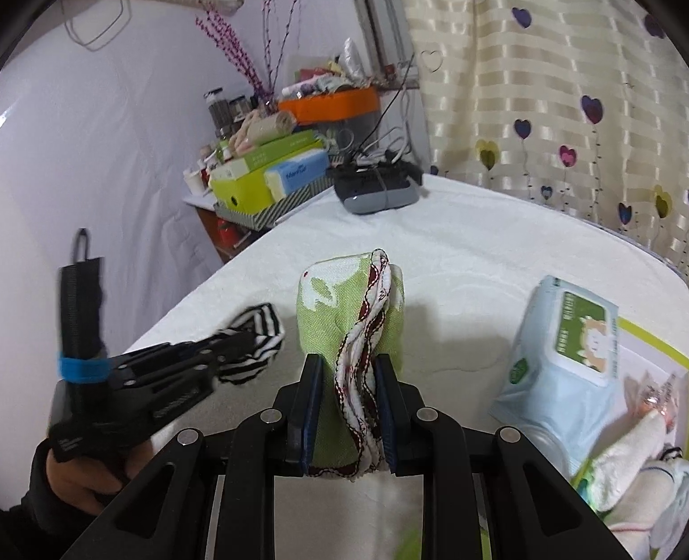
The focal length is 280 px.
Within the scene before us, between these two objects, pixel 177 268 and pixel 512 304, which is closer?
pixel 512 304

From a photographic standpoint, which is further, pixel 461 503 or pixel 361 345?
pixel 361 345

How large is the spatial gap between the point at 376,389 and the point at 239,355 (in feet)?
0.450

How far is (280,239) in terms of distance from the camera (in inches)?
17.96

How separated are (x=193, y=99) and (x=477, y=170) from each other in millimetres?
1049

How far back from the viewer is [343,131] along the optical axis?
2.352 ft

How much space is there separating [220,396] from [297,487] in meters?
0.129

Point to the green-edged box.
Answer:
[651,343]

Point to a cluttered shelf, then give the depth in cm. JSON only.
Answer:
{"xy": [266, 173], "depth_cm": 54.6}

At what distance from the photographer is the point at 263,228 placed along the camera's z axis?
0.535 meters

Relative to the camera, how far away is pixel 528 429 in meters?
0.120

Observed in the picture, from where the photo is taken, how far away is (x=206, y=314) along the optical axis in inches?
13.77

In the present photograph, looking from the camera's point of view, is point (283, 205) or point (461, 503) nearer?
point (461, 503)

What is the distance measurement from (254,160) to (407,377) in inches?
20.60

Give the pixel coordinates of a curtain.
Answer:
(571, 105)

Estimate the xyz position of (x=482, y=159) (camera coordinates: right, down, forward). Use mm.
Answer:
(316, -280, 533)

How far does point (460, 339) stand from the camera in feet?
0.807

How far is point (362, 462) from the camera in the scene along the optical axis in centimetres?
9.0

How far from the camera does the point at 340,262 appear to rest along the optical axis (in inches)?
5.46

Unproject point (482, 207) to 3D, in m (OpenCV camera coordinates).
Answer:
(0.232, -0.123, 0.412)

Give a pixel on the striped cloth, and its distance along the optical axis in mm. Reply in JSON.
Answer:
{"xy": [270, 327], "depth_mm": 226}
